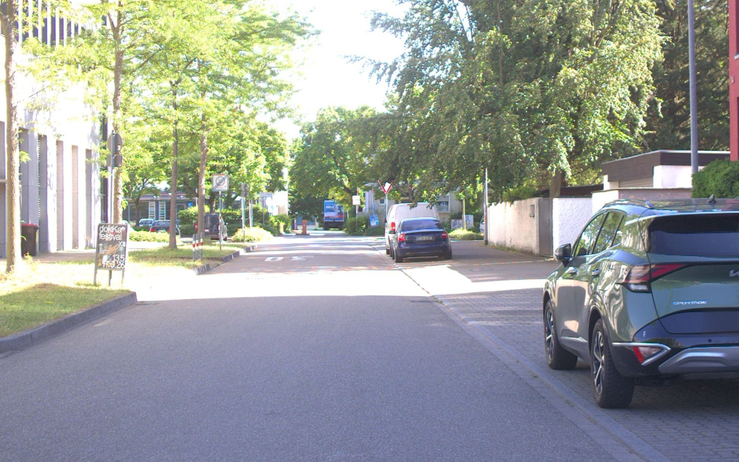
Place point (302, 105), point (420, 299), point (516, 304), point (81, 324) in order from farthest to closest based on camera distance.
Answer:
1. point (302, 105)
2. point (420, 299)
3. point (516, 304)
4. point (81, 324)

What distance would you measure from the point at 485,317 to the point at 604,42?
21549 mm

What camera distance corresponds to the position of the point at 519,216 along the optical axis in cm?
4934

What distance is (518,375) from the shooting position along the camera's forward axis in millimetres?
12968

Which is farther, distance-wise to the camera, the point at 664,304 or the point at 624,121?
the point at 624,121

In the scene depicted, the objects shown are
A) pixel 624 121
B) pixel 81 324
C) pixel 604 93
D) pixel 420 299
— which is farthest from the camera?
pixel 624 121

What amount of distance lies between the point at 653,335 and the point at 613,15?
29692 millimetres

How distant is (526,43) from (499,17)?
1152 mm

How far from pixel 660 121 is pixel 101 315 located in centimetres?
2715

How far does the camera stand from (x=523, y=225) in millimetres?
48363

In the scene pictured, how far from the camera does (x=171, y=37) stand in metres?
38.2

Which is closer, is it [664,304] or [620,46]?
[664,304]

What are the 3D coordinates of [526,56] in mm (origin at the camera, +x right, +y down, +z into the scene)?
(4976, -5480, 42593)

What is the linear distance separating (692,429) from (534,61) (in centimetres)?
3372

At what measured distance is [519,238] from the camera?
49548 millimetres

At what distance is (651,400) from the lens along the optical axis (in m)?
10.2

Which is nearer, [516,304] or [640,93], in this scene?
[516,304]

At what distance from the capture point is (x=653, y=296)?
9.88 m

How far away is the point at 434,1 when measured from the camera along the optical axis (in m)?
43.4

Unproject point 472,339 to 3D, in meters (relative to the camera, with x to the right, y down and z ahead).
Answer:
(1.28, 1.34, 16.84)

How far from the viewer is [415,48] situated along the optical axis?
42.7 m

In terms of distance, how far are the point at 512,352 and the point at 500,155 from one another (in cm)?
2374

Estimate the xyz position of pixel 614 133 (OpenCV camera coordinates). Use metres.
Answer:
(7.21, -2.86, 39.61)
